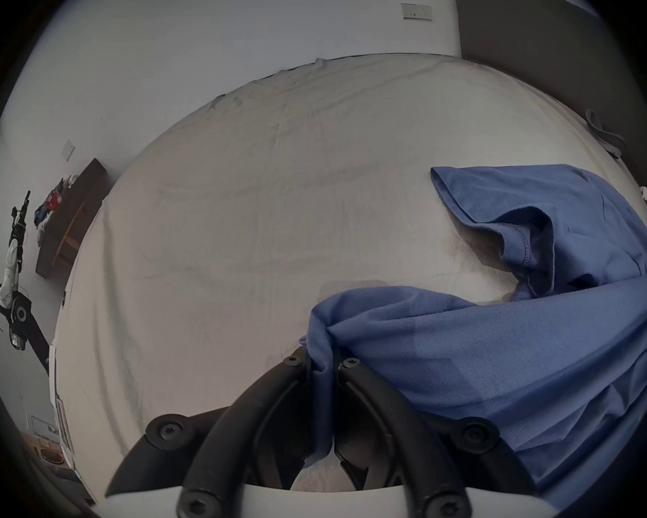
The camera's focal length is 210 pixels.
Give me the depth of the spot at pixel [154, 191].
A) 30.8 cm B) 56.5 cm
A)
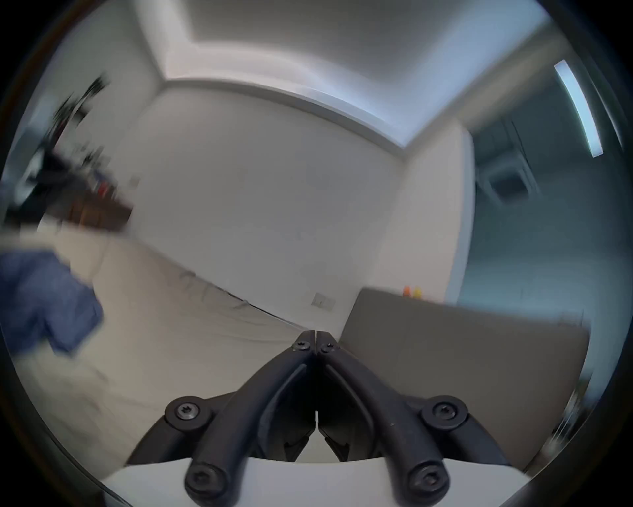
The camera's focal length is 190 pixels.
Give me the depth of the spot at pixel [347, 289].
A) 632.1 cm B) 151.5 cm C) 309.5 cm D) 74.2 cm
B)
